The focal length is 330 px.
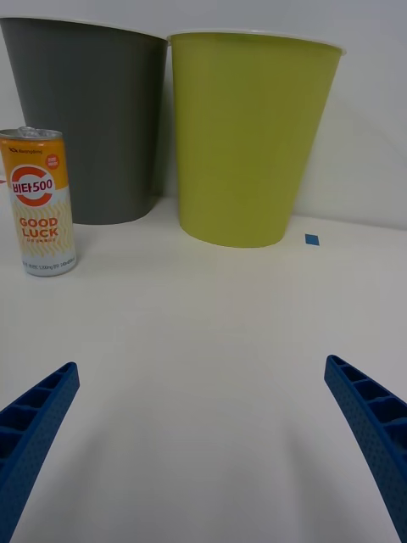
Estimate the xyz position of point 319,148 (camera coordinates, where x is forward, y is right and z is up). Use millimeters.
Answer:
(520, 184, 194)

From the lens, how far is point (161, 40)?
39.0 centimetres

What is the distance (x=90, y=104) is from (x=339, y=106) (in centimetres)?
35.2

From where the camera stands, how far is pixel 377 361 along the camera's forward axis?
0.268m

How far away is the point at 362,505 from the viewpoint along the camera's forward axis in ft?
0.563

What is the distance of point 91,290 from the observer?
1.054ft

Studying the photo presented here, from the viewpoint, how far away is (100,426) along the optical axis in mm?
197

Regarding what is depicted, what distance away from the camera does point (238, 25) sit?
1.508ft

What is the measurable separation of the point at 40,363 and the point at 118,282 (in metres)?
0.120

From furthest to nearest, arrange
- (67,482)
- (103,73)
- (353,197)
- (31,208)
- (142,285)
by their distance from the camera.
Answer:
(353,197) → (103,73) → (142,285) → (31,208) → (67,482)

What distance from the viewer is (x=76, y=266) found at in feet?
1.173

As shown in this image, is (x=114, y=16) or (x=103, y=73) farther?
(x=114, y=16)

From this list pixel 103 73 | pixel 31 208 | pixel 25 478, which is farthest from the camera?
pixel 103 73

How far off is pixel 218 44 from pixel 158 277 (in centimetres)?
23.5

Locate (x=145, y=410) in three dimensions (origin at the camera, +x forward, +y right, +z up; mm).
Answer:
(210, -36, -87)

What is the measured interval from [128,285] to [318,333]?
0.186 metres

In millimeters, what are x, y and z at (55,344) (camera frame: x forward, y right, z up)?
(254, -113, -55)

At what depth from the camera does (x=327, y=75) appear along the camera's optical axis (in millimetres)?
352

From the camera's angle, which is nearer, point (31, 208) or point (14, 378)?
point (14, 378)

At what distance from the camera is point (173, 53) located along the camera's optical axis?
0.369m

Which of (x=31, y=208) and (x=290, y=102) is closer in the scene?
(x=31, y=208)

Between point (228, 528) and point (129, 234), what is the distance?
35.1cm

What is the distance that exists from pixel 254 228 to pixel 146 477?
313 mm
